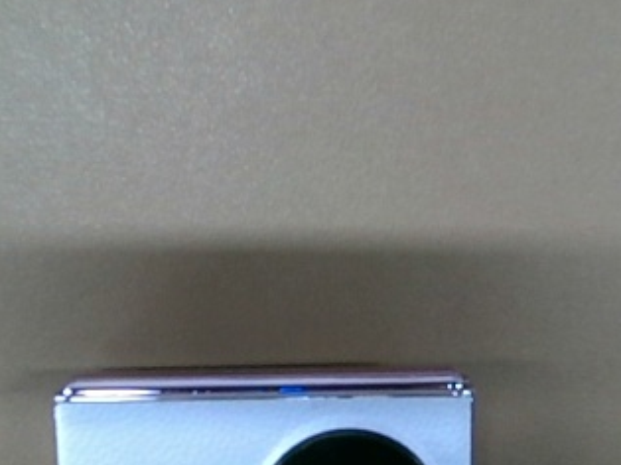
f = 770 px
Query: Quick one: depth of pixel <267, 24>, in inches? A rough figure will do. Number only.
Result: 6
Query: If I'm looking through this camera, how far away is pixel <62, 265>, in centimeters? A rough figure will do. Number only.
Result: 15
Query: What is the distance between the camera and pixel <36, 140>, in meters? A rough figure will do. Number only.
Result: 0.14
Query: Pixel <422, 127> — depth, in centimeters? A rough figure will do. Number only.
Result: 15
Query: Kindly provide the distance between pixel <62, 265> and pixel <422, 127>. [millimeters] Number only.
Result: 75
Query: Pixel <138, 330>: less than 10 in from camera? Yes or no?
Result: Yes
